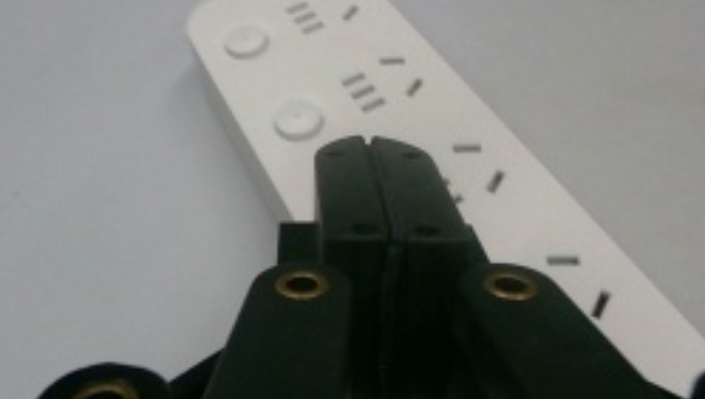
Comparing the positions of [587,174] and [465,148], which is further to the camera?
[587,174]

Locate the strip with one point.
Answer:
[403,103]

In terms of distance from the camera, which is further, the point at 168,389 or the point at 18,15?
the point at 18,15

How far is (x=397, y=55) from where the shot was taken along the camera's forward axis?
0.648 ft

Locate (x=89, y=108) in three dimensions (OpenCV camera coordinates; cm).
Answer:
(-10.5, -3.6, 23.9)

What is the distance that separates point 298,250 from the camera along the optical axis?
0.309ft

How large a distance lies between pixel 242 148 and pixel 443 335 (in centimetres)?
12.8

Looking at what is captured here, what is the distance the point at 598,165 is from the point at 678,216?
28 mm

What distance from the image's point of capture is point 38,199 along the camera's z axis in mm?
216

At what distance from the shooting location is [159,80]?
0.244m

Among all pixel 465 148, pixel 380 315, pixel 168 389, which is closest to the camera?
pixel 168 389

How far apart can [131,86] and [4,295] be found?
0.096 meters

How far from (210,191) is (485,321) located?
6.10 inches

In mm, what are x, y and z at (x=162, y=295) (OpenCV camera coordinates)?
(-60, 30, 190)

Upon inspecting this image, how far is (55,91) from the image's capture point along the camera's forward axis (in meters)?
0.246

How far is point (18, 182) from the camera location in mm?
221

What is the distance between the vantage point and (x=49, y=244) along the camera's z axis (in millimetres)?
204

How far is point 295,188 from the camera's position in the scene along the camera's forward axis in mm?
172
